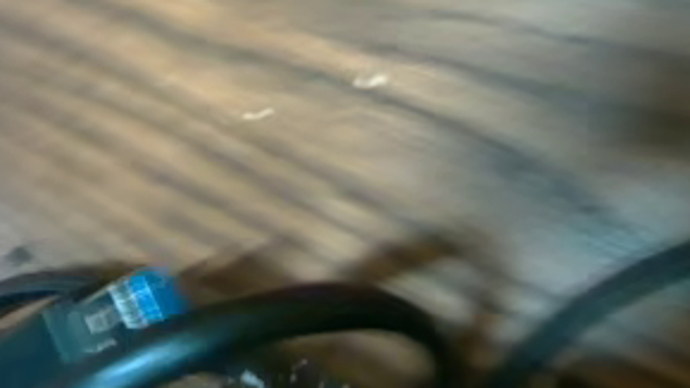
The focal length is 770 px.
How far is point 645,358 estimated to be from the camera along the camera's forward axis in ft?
0.308

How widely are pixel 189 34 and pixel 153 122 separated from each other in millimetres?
16

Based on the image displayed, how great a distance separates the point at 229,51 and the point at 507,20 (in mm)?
46

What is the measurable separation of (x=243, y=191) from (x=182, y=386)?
0.032 m

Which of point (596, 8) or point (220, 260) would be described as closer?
point (596, 8)

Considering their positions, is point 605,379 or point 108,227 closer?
point 605,379

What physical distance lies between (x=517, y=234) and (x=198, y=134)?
0.178ft

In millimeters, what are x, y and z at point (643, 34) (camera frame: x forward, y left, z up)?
(93, -38, 20)

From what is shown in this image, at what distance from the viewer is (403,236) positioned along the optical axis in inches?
4.31

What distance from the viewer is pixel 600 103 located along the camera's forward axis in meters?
0.096

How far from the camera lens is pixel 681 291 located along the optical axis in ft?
0.300

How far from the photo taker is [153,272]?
13.0cm

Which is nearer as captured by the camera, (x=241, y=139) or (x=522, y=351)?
(x=522, y=351)

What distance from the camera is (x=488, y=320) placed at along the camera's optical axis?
0.104 meters

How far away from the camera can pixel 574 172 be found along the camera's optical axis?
98mm

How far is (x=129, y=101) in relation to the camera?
133 mm

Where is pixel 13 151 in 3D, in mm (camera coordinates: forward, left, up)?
(146, 59, 8)

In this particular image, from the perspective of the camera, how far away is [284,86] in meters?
0.119

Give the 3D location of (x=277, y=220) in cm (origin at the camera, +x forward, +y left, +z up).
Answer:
(11.9, 1.0, -0.4)

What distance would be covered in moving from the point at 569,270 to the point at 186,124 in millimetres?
65
